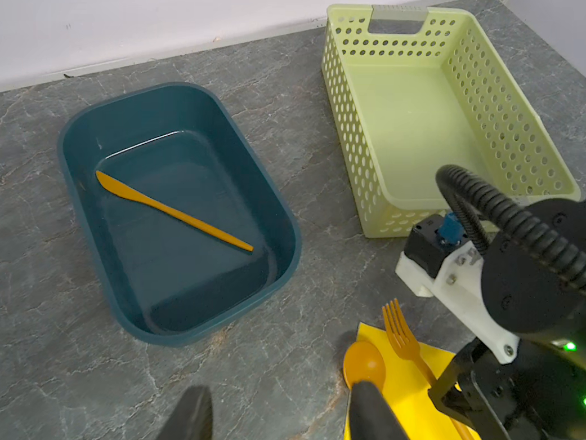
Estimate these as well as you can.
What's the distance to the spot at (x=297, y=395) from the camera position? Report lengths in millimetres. 342 mm.
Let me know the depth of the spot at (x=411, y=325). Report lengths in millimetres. 388 mm.
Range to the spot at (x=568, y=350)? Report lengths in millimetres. 154 mm.
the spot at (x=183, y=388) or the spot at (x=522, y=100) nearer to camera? The spot at (x=183, y=388).
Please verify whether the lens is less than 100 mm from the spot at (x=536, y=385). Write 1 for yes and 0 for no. 0
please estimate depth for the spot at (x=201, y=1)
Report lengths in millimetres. 509 mm.
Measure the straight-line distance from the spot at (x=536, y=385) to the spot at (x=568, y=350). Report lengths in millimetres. 90 mm.
